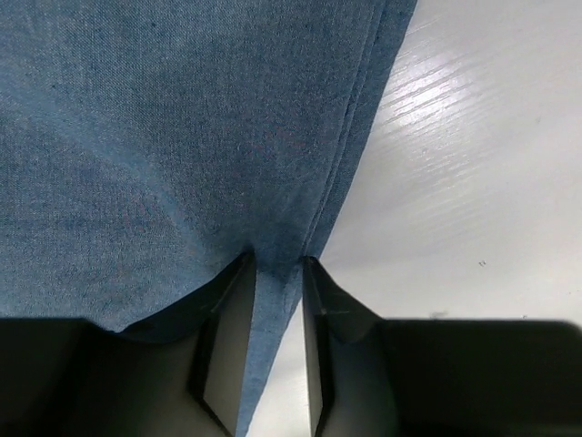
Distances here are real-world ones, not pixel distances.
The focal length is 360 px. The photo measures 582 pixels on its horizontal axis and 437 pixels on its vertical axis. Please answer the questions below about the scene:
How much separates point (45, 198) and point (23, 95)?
0.03 m

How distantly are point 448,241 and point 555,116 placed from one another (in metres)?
0.06

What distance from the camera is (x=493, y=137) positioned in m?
0.13

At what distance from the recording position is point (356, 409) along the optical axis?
0.05 meters

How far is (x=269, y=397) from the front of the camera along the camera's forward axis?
21.6cm

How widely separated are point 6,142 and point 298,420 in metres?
0.23

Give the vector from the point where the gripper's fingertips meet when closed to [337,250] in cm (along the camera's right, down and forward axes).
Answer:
(2.6, -0.4, 0.4)

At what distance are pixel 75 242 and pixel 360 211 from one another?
0.11m

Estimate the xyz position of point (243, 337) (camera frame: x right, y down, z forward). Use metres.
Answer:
(-0.016, 0.039, 0.119)

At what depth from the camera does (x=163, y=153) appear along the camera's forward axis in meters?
0.11

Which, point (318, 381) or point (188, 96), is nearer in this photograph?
point (318, 381)

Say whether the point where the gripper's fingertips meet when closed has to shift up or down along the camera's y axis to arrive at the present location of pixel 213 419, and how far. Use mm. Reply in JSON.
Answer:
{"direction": "down", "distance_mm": 28}

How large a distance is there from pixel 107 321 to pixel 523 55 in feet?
0.61

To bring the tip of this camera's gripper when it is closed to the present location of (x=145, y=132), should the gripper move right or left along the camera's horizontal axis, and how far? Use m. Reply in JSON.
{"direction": "left", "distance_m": 0.037}

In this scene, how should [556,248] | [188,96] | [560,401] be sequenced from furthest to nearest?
[556,248], [188,96], [560,401]

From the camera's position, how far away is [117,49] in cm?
9.3

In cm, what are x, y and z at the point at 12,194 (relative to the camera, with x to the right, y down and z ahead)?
(-9.0, -0.9, 11.4)

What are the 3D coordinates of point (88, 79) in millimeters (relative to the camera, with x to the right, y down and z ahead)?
(-55, -38, 96)

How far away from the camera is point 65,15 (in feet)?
0.28

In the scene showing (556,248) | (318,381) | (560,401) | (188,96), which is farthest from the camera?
(556,248)

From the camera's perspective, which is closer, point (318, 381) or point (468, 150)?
point (318, 381)

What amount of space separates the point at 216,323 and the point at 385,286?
0.11 m

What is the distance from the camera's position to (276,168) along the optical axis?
120 millimetres

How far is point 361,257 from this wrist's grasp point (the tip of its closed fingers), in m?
0.04

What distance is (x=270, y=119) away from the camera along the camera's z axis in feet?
0.36

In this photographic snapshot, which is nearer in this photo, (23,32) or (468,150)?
(23,32)

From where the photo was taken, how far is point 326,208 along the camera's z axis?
13.7cm
